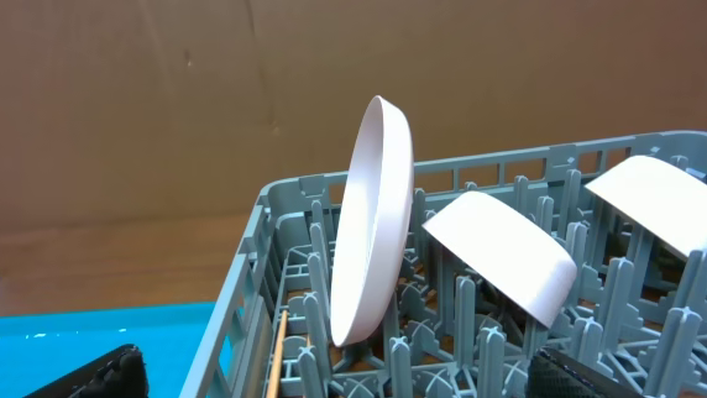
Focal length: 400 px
Query: how far ahead of the gripper tips is the white bowl at [383, 179] along its axis
Give it in cm. Return JSON.
Result: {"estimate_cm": 13.8}
Query: Fingertips to the dish rack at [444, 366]: how far (cm)? Return JSON.
Result: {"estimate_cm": 23.6}
Query: Is the robot's tool lined up with the white bowl at [383, 179], allowing 1 cm of error? Return JSON.
Result: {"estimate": false}
